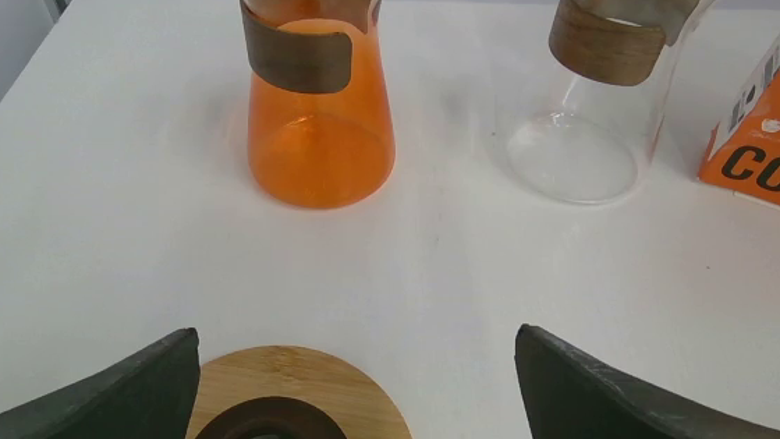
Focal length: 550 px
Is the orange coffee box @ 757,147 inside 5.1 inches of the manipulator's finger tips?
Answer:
No
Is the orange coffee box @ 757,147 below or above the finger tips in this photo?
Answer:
Above
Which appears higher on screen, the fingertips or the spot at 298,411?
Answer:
The fingertips
